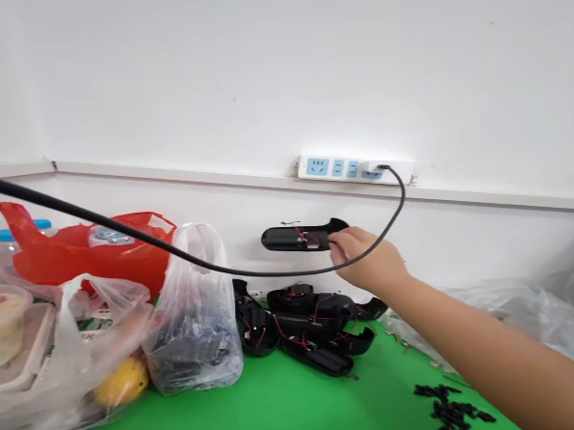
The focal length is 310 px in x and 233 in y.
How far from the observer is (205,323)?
391 millimetres

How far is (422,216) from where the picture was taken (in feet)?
2.026

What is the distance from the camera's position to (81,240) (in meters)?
0.484

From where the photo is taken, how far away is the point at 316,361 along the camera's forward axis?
0.427 m

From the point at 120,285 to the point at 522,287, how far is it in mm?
660

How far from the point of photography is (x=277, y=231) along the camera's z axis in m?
0.491

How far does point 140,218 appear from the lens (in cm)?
57.7

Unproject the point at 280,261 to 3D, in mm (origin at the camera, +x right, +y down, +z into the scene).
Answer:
(-14, 131, 623)

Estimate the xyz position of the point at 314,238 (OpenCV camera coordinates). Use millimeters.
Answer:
(43, 51, 481)

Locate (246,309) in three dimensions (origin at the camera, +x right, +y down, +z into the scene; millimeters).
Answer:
(-77, 240, 559)

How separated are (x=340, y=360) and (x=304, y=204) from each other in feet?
1.131

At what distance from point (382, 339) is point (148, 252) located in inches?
17.91

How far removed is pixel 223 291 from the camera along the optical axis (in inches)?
16.14

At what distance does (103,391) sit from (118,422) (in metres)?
0.051

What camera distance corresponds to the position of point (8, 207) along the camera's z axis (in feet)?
1.103

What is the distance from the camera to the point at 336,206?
0.560 metres

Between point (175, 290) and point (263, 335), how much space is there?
0.200 m
